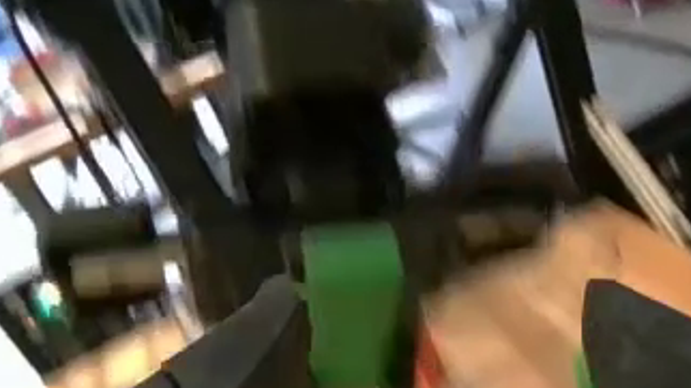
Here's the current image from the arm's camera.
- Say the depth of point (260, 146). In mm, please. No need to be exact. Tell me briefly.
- The camera is separated from point (260, 146) by 242 mm.
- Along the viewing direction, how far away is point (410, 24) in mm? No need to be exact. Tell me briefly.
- Judging by eye, point (410, 24) is 221 mm from the camera.
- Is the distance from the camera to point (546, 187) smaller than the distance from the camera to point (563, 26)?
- yes
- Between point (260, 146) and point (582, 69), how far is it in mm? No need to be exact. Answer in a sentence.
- The actual distance between point (582, 69) and point (260, 146) is close to 492 mm.
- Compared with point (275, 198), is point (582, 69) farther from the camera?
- yes
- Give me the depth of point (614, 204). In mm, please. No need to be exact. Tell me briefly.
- Judging by eye, point (614, 204) is 695 mm from the camera.
